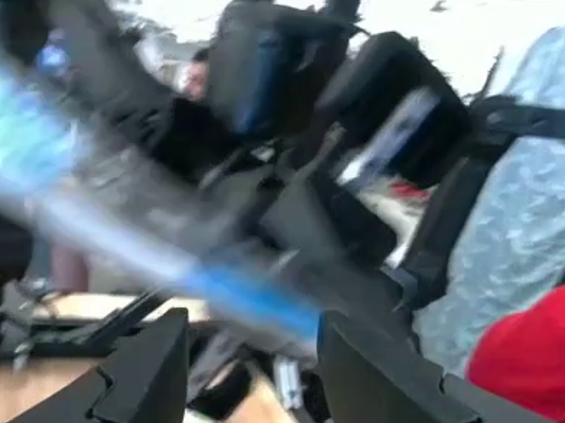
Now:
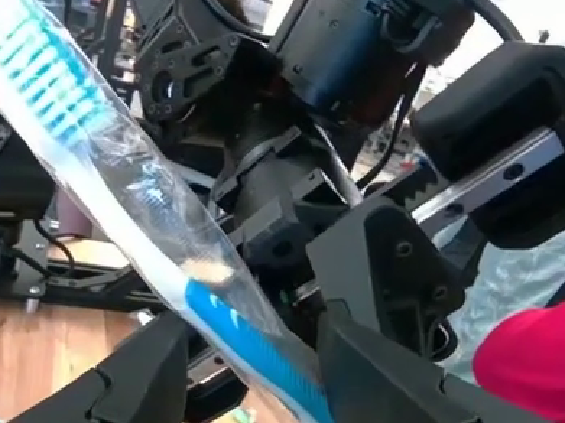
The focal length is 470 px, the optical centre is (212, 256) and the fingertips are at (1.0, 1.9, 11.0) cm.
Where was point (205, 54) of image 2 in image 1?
[147, 118]
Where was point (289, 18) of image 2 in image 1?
[208, 71]
